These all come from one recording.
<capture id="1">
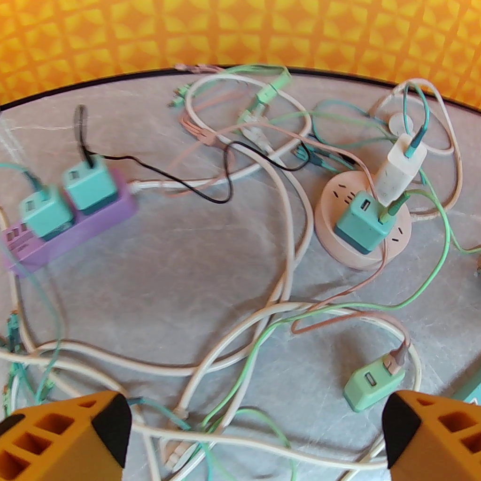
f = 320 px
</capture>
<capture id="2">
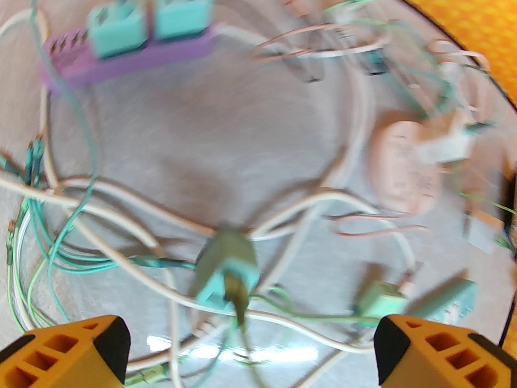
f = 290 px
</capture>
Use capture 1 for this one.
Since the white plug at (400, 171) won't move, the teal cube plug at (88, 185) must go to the right in the image to meet it.
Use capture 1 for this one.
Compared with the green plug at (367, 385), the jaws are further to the left in the image.
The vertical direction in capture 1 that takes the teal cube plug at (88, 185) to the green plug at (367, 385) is down.
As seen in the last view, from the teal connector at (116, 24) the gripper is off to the right.
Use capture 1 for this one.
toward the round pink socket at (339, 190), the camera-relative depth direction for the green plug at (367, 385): farther
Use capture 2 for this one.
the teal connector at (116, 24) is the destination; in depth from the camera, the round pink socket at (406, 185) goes closer
